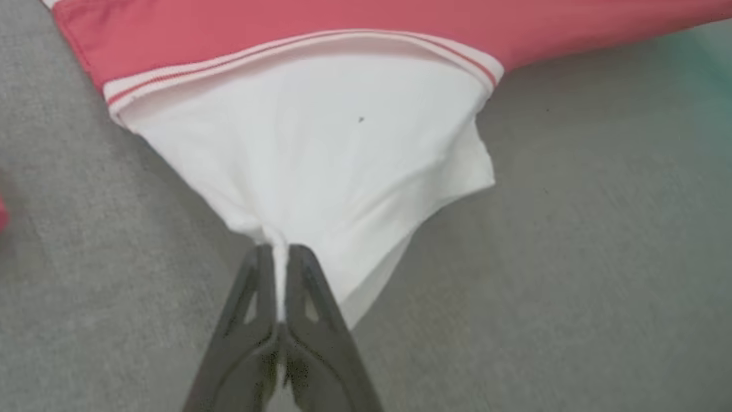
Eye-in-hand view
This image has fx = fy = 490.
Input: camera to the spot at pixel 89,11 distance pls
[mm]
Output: About 190 mm.
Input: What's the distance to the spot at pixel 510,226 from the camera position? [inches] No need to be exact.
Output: About 9 in.
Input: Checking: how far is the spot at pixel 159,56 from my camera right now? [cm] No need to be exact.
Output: About 18 cm.
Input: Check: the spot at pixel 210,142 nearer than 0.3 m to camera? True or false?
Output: True.
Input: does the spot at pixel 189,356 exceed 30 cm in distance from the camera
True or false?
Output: False.
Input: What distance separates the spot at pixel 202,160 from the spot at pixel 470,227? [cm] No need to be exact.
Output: About 13 cm.
